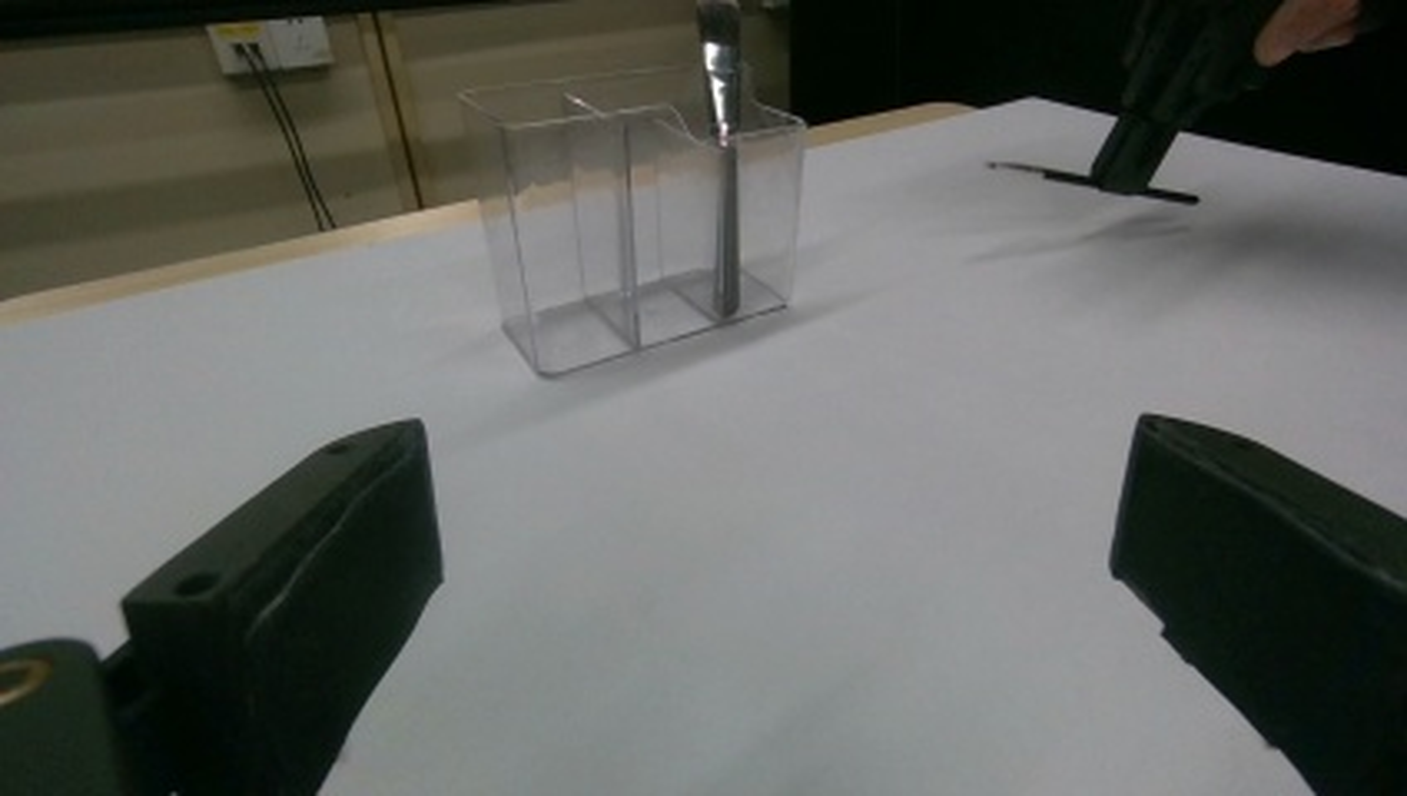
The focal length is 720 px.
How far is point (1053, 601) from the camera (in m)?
0.203
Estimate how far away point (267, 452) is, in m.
0.256
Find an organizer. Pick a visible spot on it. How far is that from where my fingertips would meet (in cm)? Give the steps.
Where the fingertips would meet: at (766, 445), depth ≈ 11.4 cm
Organizer: at (598, 157), depth ≈ 25.4 cm
Forward = object depth - fingertip depth = 25.4 - 11.4 = 14.0 cm
Right of the fingertips ≈ -4.7 cm
Down from the fingertips ≈ -9.2 cm
Total distance = √(forward² + right² + down²) = √(14.0² + (-4.7)² + (-9.2)²) = 17.4 cm
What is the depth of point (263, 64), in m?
1.181
